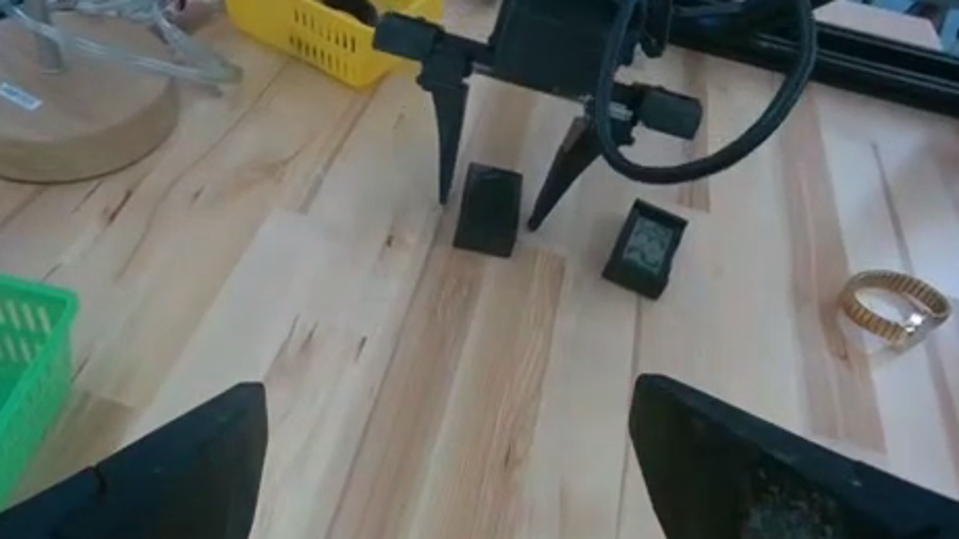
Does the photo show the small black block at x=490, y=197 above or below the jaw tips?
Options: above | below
above
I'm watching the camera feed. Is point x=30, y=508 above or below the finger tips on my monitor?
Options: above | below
below
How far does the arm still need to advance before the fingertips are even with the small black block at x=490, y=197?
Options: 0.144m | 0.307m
0.307m
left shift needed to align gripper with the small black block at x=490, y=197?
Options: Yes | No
No
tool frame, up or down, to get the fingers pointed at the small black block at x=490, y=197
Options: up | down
down
